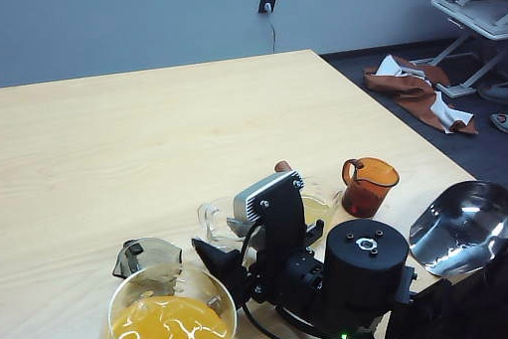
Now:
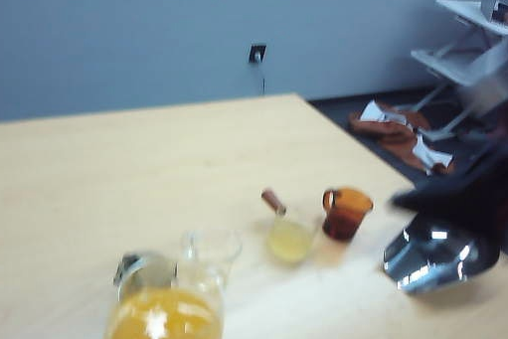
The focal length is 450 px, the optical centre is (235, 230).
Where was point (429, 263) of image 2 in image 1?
[459, 243]
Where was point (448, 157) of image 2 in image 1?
[468, 115]
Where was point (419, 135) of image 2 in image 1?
[437, 91]
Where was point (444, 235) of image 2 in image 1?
[475, 210]
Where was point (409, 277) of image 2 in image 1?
[436, 258]
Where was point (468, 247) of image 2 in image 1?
[502, 223]
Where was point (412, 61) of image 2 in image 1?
[432, 10]
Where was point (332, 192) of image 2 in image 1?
[353, 164]
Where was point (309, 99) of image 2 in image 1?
[323, 54]
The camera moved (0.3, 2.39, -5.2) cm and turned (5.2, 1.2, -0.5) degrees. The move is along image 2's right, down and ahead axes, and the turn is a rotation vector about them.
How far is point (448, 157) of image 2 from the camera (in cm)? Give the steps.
Same point in image 1: (468, 115)
Lens distortion: small
With the camera's turn undone = (468, 115) rotated by (-5.2, -1.2, 0.5) degrees = (453, 161)
Disparity in x = 453 − 448 = 5 px, too small to triangulate
Estimated depth ≈ 264.1 cm
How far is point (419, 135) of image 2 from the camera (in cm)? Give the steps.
Same point in image 1: (437, 91)
Lens distortion: small
With the camera's turn undone = (437, 91) rotated by (-5.2, -1.2, 0.5) degrees = (422, 137)
Disparity in x = 422 − 419 = 3 px, too small to triangulate
Estimated depth ≈ 281.9 cm
